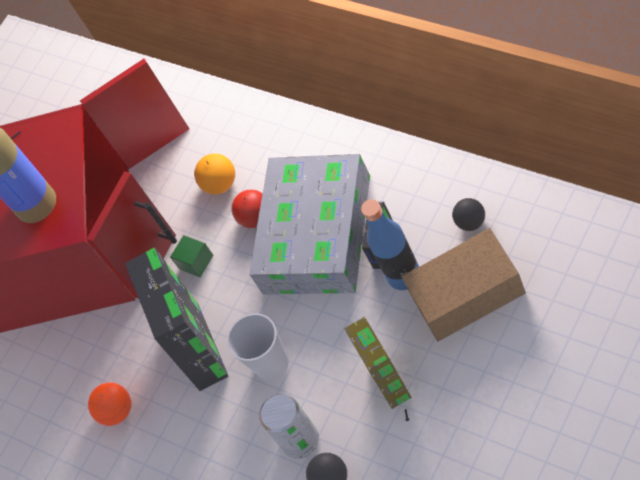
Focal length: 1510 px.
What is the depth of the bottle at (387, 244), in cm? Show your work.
Real size ≈ 5.8 cm
Edges: (372, 252), (404, 236)
Apparent size = √((404 − 372)² + (252 − 236)²) = 36 px
Depth = focal length × real size / apparent size = 1510 × 5.8 / 36 = 243.3 cm
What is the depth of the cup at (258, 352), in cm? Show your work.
Real size ≈ 12.0 cm
Edges: (241, 317), (272, 379)
Apparent size = √((272 − 241)² + (379 − 317)²) = 69 px
Depth = focal length × real size / apparent size = 1510 × 12.0 / 69 = 262.6 cm
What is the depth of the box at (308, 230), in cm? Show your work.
Real size ≈ 24.7 cm
Edges: (301, 293), (318, 155)
Apparent size = √((318 − 301)² + (293 − 155)²) = 139 px
Depth = focal length × real size / apparent size = 1510 × 24.7 / 139 = 268.3 cm
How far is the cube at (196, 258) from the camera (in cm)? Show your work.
Real size ≈ 6.6 cm
Edges: (176, 246), (207, 265)
Apparent size = √((207 − 176)² + (265 − 246)²) = 36 px
Depth = focal length × real size / apparent size = 1510 × 6.6 / 36 = 276.8 cm
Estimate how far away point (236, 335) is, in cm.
251.0
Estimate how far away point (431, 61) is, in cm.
275.9
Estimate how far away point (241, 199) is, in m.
2.672
